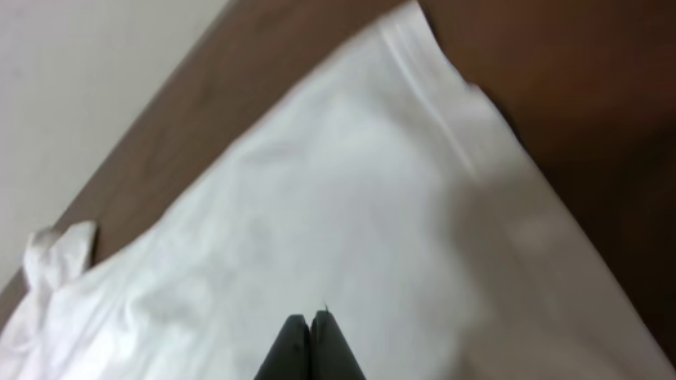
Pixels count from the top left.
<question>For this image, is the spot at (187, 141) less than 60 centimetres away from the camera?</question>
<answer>Yes</answer>
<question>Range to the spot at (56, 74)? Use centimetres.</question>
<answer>36.6</answer>
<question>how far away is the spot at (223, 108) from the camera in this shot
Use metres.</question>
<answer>0.303</answer>
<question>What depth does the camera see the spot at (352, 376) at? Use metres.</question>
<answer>0.065</answer>
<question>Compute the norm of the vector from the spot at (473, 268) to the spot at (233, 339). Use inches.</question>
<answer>5.1</answer>
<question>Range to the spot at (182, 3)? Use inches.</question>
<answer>13.8</answer>
